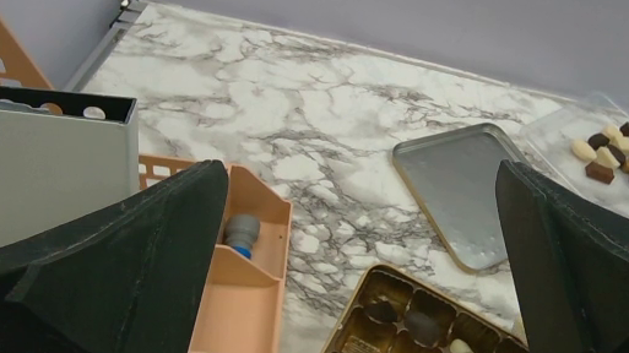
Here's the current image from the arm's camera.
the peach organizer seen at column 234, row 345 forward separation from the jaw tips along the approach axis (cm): 2.3
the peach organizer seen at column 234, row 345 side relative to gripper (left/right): left
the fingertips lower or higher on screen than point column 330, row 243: higher
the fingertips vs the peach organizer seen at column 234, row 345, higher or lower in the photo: higher
